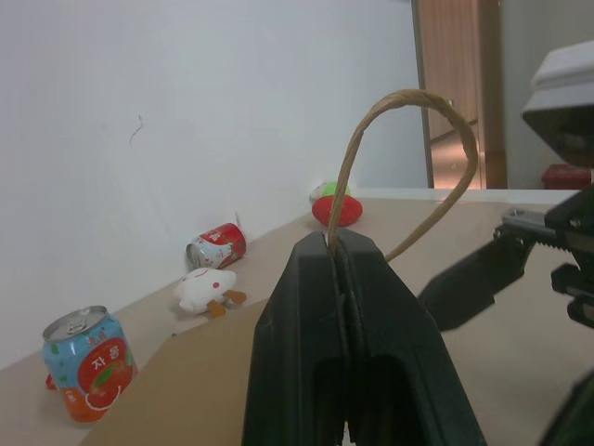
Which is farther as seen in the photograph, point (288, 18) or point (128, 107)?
point (288, 18)

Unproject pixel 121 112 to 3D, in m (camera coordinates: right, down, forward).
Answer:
(-0.272, -0.169, 0.559)

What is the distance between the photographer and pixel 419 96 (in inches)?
3.07

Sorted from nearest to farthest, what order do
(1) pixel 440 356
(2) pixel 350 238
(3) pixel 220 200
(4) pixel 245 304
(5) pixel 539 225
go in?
(1) pixel 440 356, (2) pixel 350 238, (5) pixel 539 225, (4) pixel 245 304, (3) pixel 220 200

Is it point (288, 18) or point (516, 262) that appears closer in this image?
point (516, 262)

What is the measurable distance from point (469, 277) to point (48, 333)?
1.177 ft

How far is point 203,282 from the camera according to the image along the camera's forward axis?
0.49 m

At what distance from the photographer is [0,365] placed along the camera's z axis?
0.45 m

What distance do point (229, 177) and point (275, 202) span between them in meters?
0.12

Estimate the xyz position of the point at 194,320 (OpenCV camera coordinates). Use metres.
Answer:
(-0.136, 0.126, 0.480)

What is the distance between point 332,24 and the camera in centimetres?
88.2

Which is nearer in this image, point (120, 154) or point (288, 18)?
point (120, 154)

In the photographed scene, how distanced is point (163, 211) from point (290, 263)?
1.875 ft

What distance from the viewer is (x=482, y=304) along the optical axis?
0.17 m

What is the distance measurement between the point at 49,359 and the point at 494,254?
1.191 ft

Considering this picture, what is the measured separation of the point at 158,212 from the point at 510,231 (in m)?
0.54

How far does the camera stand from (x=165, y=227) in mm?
607

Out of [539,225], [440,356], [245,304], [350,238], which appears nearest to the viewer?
[440,356]

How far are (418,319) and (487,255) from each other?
0.407 ft

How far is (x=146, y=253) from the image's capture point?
0.58 meters

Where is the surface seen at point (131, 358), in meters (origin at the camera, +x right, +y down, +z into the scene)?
(-0.165, 0.133, 0.359)

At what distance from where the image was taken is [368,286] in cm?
6.8

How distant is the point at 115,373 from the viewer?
33.8 centimetres
